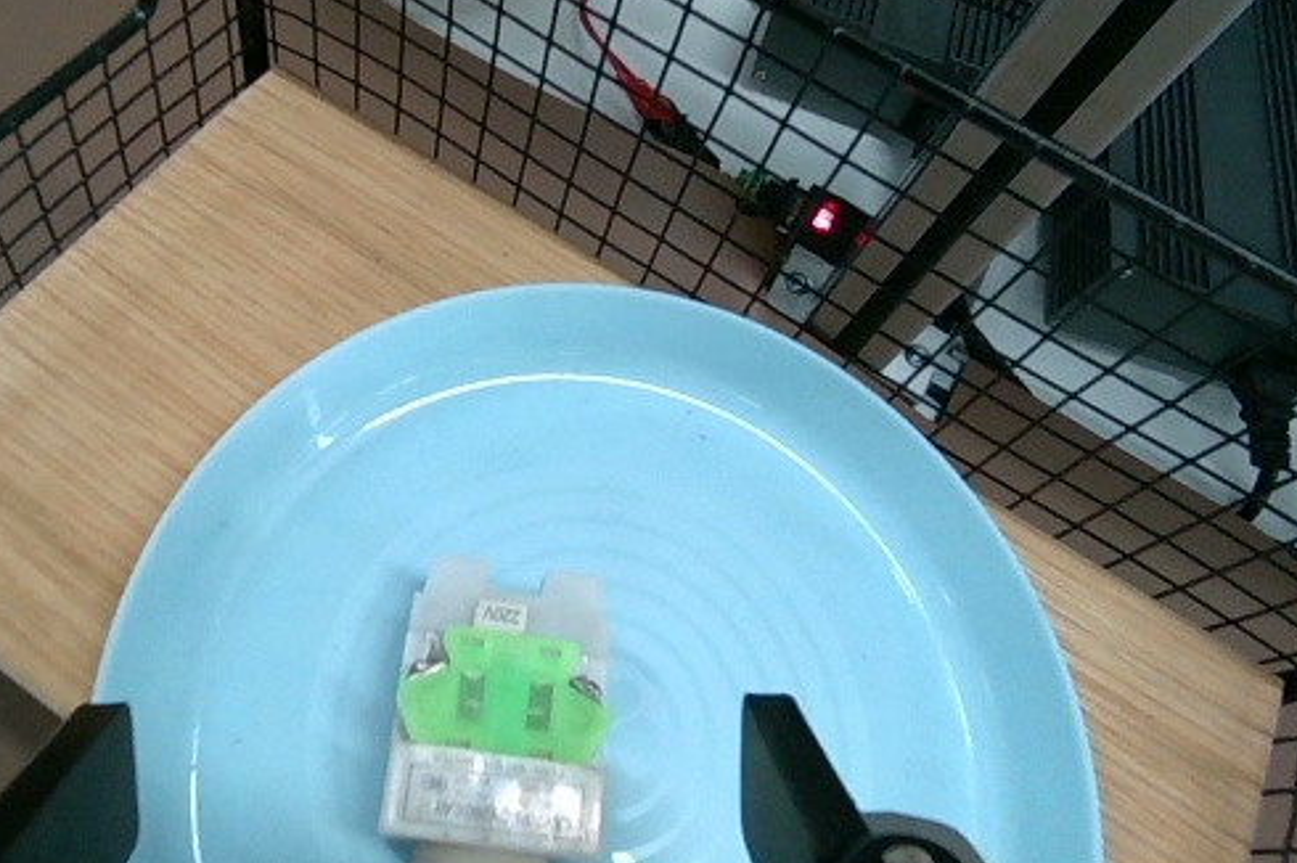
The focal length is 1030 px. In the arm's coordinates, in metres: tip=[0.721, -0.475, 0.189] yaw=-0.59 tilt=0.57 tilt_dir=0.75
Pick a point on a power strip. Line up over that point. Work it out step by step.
Power strip: pixel (496, 726)
Spot straight below the gripper: (440, 727)
Error right in the picture ~ 0.009 m
Error up in the picture ~ 0.000 m
Picture right, in the arm's axes = (cos(yaw), sin(yaw)) = (cos(-0.59), sin(-0.59)) = (0.831, -0.556)
Picture up, in the arm's axes = (-sin(yaw), cos(yaw)) = (0.556, 0.831)
Move = error right * picture right + error up * picture up = 0.009 * (0.831, -0.556) + 0.000 * (0.556, 0.831) = (0.007, -0.005) m
Goal = tip + move = (0.721, -0.475) + (0.007, -0.005) = (0.728, -0.480) m
Distance to move = sqrt(0.007**2 + (-0.005)**2) = 0.009 m
Lined up to begin with (within 0.02 m)? 0.009 < 0.02, so yes
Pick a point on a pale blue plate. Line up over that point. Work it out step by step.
Pale blue plate: pixel (713, 483)
Spot straight below the gripper: (440, 727)
Error right in the picture ~ 0.063 m
Error up in the picture ~ 0.054 m
Picture right, in the arm's axes = (cos(yaw), sin(yaw)) = (cos(-0.59), sin(-0.59)) = (0.831, -0.556)
Picture up, in the arm's axes = (-sin(yaw), cos(yaw)) = (0.556, 0.831)
Move = error right * picture right + error up * picture up = 0.063 * (0.831, -0.556) + 0.054 * (0.556, 0.831) = (0.082, 0.010) m
Goal = tip + move = (0.721, -0.475) + (0.082, 0.010) = (0.803, -0.465) m
Distance to move = sqrt(0.082**2 + 0.010**2) = 0.083 m
Lined up to begin with (within 0.02 m)? 0.083 >= 0.02, so no
